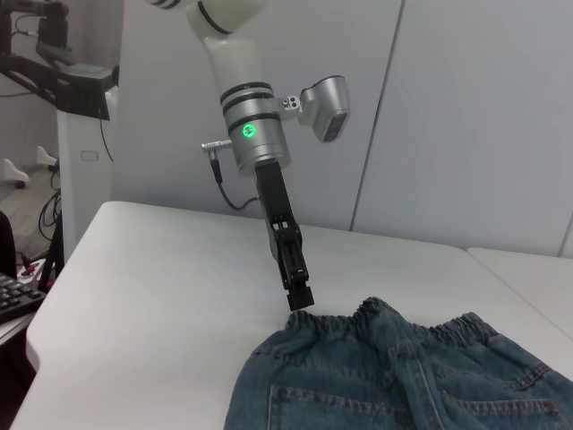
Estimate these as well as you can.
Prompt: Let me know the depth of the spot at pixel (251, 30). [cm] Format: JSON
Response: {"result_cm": 77.2}

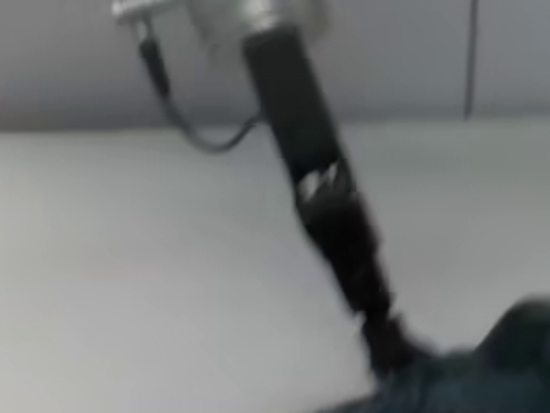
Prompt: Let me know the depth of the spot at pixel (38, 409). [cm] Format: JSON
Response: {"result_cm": 55.3}

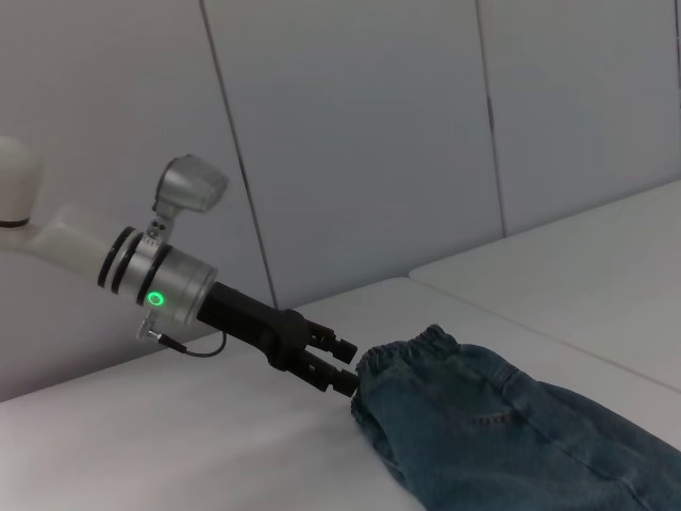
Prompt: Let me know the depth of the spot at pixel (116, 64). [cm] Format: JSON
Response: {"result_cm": 75.2}

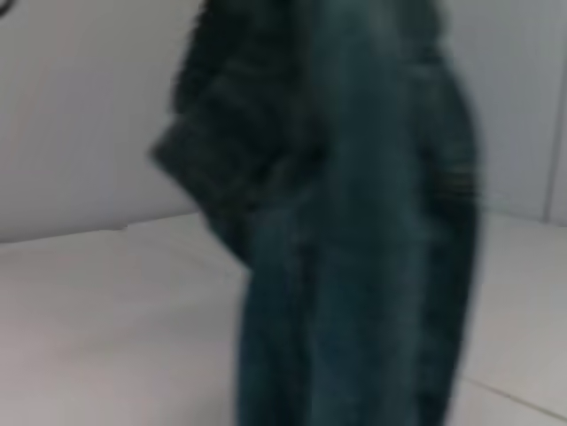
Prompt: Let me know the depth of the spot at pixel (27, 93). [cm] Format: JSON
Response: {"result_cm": 65.1}

